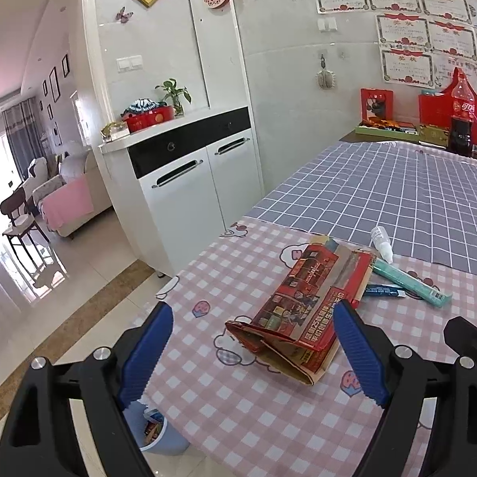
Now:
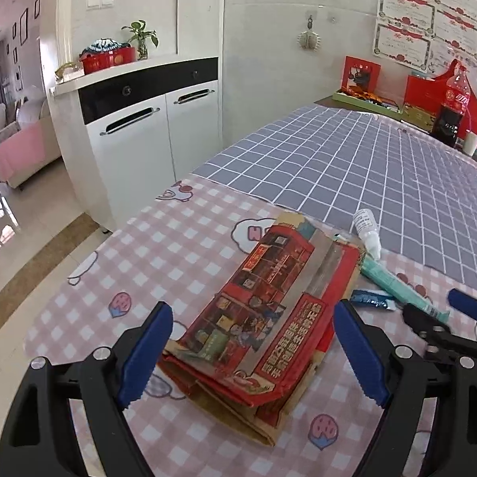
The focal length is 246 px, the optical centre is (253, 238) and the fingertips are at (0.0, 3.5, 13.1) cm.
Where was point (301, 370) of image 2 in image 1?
[331, 338]
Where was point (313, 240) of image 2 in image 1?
[337, 252]
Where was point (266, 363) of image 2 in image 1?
[308, 333]
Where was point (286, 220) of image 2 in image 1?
[316, 241]
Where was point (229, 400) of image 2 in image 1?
[284, 352]
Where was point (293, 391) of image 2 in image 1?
[327, 352]
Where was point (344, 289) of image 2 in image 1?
[360, 282]
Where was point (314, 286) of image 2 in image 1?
[338, 281]
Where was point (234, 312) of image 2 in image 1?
[284, 303]
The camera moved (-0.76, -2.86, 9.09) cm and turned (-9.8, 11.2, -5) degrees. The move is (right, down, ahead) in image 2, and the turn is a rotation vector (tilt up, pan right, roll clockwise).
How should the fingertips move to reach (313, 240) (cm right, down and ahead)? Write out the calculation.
Same point in image 1: (337, 252)
Lens distortion: too large to triangulate
Estimated depth ≈ 20.7 cm
Right of the camera = (x − centre x) × depth ÷ focal length = (313 − 253) × 20.7 ÷ 246 = 5.0 cm
Down from the camera = (y − centre y) × depth ÷ focal length = (240 − 238) × 20.7 ÷ 246 = 0.2 cm
From the fingertips = (right, down, depth) − fingertips = (5.0, 0.2, 20.7) − (0.0, 3.5, 13.1) = (5.0, -3.3, 7.6) cm
Between the fingers? no
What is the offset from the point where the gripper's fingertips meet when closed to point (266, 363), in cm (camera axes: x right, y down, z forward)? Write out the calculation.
Same point in image 1: (308, 333)
Lens distortion: noticeable, but triangulation still works here
Corrected for the turn = (308, 333) rotated by (9.8, -11.2, 5) degrees = (251, 288)
Shift in y = 288 − 363 = -75 px
Pixels from centre = 288 − 238 = 50 px
Depth = (focal length × move down − pixels from centre × move ahead) ÷ shift = (246 × (-2.86) − 50 × 9.09) ÷ (-75) = (-703.56 − 454.5) ÷ (-75) = -1158.06 ÷ (-75) = 15.4 cm
Right of the camera ≈ 0.9 cm
Down from the camera ≈ 8.6 cm
From the fingertips = (right, down, depth) − fingertips = (0.9, 8.6, 15.4) − (0.0, 3.5, 13.1) = (0.9, 5.1, 2.3) cm
Between the fingers? no
